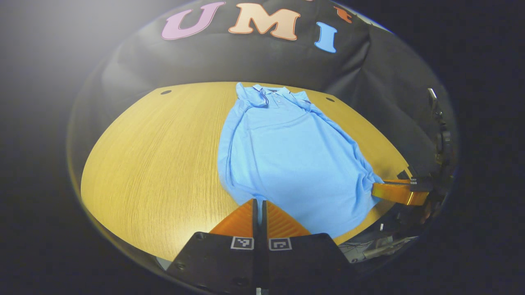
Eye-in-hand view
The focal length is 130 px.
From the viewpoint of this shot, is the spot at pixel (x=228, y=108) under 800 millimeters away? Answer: Yep.
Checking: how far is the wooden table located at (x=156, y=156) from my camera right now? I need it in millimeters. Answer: 176 millimeters.
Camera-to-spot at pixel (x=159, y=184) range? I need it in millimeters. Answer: 142 millimeters.
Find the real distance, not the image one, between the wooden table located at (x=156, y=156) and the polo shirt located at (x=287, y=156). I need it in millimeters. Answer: 234 millimeters.
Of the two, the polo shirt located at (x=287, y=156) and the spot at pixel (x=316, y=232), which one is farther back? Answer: The polo shirt located at (x=287, y=156).
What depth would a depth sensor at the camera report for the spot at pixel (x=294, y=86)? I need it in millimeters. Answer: 652 millimeters.
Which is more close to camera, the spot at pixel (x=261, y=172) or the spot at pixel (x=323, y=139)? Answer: The spot at pixel (x=261, y=172).
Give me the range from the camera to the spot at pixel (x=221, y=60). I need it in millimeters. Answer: 460 millimeters.
